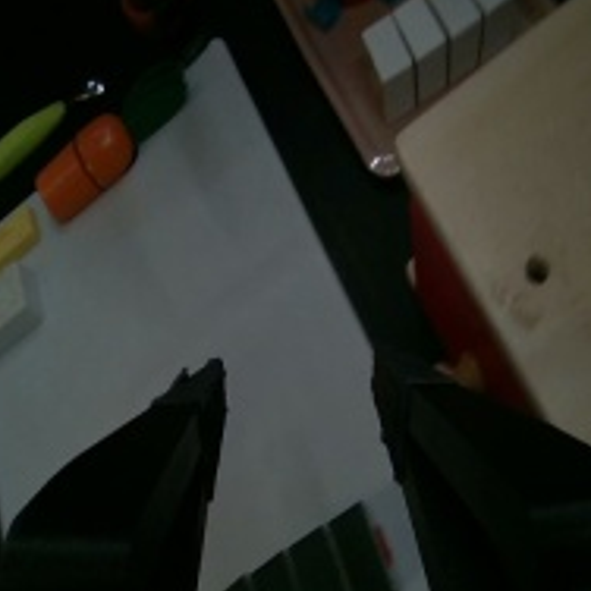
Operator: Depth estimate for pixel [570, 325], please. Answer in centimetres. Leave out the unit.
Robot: 17.9
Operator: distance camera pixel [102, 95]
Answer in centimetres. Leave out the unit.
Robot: 44.2
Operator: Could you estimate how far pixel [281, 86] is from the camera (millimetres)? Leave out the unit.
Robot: 393
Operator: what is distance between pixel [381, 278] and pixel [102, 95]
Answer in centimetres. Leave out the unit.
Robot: 29.0
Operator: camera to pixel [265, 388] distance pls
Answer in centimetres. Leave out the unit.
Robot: 31.5
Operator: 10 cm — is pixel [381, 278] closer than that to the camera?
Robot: no
